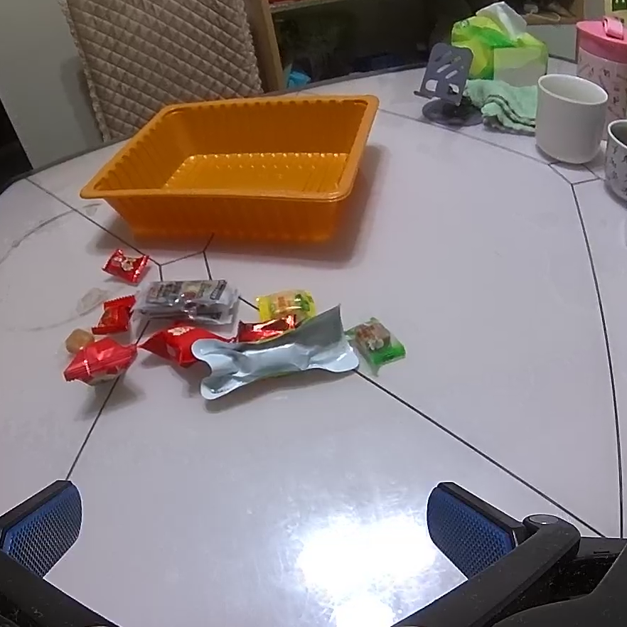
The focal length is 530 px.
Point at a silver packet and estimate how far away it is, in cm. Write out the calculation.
Location: (320, 346)
Edge pixels: (211, 370), (345, 338)
Size in pixels = √((345 - 211)² + (370 - 338)²) = 138 px
True size ≈ 10.4 cm
Distance from the camera = focal length × true size / size in pixels = 530 × 10.4 / 138 = 39.9 cm
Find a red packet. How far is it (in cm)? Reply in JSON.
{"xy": [126, 266], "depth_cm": 50.0}
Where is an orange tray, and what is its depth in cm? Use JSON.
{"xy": [241, 167], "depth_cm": 61.0}
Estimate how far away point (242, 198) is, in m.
0.45
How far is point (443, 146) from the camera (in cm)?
56.5
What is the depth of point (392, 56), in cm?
130.8
